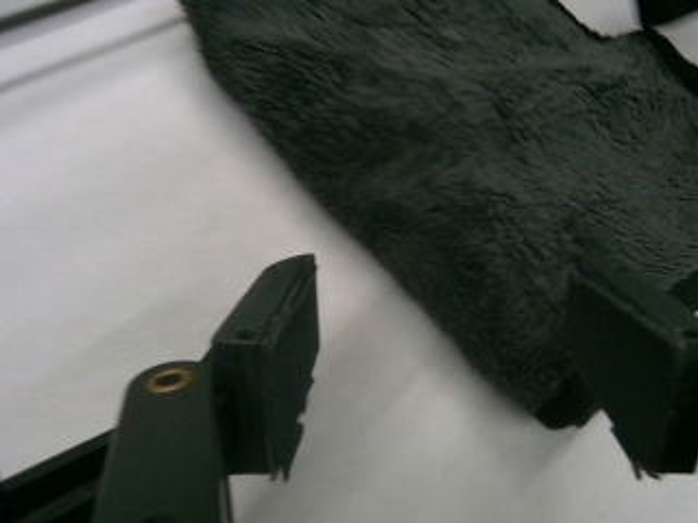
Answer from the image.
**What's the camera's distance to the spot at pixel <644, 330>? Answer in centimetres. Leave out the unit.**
7.0

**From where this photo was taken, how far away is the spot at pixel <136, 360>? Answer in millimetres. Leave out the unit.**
131

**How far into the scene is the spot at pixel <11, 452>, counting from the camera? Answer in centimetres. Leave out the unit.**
11.9

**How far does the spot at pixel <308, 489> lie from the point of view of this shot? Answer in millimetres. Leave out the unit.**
120

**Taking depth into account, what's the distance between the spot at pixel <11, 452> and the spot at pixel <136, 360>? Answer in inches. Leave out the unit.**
1.3

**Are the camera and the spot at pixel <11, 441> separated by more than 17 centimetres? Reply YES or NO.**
NO

